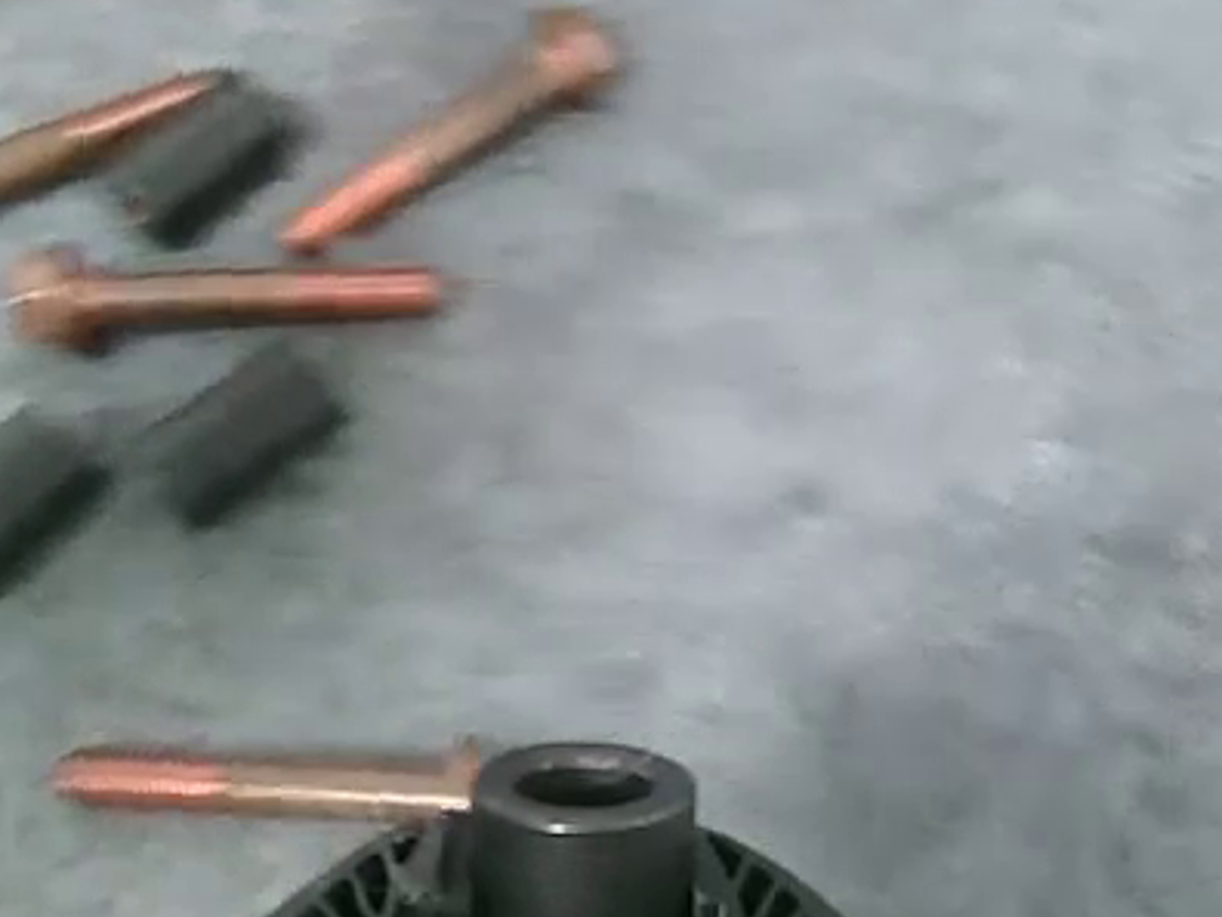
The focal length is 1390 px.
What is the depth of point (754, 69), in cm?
28.5
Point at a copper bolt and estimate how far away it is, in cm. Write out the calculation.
Location: (569, 60)
Opposite edges: (351, 233), (600, 26)
Size in the image = sqrt((600 - 351)^2 + (233 - 26)^2) = 324 px
Actual size: about 6.3 cm
Depth = focal length * actual size / size in the image = 1390 * 6.3 / 324 = 27.0 cm
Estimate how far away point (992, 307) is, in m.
0.266
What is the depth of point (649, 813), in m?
0.119
